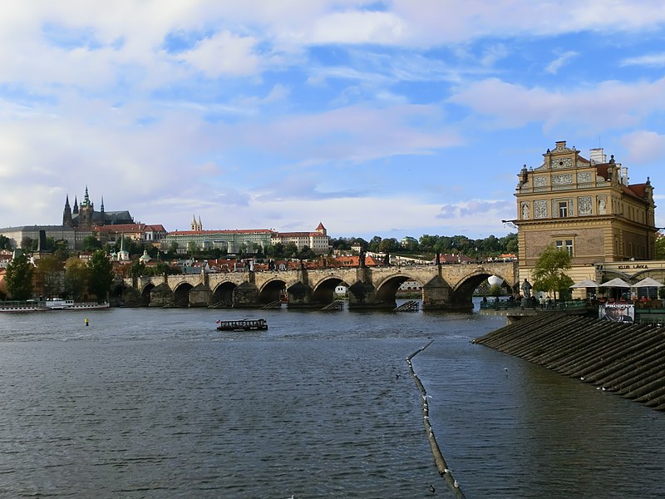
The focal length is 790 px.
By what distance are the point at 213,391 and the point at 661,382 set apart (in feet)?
56.7

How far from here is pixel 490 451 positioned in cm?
2044

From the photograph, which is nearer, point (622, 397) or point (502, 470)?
point (502, 470)

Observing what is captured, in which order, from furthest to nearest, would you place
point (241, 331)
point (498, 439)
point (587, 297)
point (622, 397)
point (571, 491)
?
point (241, 331) → point (587, 297) → point (622, 397) → point (498, 439) → point (571, 491)

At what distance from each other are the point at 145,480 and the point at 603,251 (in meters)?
52.3

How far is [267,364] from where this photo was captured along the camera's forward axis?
1682 inches

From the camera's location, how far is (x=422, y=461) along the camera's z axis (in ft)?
65.0

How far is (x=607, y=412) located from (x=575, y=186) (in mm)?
43644

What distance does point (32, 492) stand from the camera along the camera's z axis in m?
18.5

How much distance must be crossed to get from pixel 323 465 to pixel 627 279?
153 ft

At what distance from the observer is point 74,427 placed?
84.4 ft

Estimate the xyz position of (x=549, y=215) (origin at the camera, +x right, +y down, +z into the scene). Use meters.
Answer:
(18.36, -2.84, 66.69)

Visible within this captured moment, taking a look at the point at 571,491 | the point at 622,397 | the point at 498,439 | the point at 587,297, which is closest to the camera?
the point at 571,491

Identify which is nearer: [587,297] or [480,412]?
[480,412]

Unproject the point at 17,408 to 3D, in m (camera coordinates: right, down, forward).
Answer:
(-11.91, 6.03, 29.91)

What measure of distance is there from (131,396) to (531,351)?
66.1 ft

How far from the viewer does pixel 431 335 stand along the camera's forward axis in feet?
194

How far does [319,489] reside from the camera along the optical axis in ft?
58.6

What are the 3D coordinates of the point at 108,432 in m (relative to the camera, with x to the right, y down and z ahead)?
(-7.05, 5.74, 24.86)

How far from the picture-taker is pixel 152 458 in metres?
21.2

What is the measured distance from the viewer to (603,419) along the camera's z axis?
77.1 feet

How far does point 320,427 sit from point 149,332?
53202 millimetres
